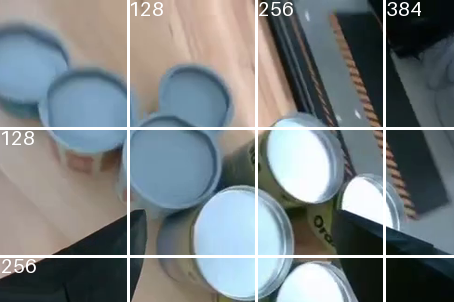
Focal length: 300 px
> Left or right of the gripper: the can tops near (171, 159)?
Horizontally, the can tops near (171, 159) is offset from the gripper to the left.
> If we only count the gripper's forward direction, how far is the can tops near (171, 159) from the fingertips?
Measured along the approach axis, the fingertips are short of the can tops near (171, 159) by 9.3 centimetres.
